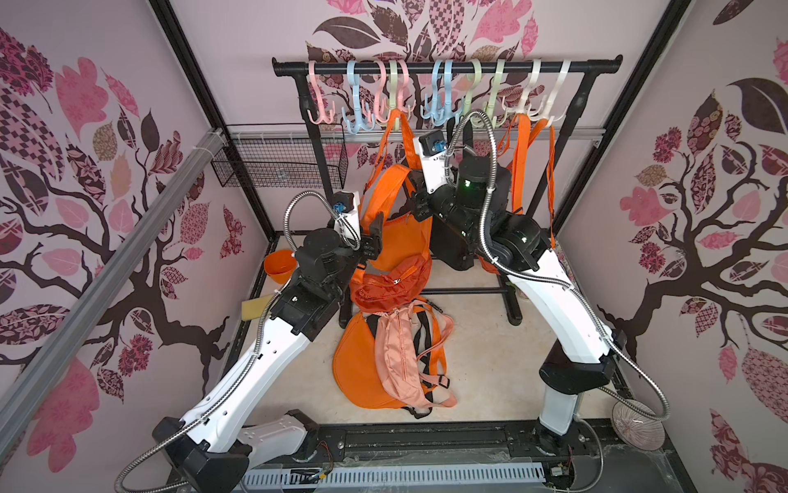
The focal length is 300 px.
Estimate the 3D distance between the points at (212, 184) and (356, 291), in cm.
53.9
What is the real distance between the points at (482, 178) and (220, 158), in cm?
81.8
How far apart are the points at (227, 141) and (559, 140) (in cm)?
93.0
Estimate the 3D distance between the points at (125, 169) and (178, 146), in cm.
17.2
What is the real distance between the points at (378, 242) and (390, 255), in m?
0.342
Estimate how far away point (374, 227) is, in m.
0.571
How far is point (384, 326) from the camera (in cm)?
90.8
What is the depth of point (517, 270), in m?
0.419
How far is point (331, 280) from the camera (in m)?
0.477
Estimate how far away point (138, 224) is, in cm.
63.5
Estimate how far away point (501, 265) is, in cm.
41.9
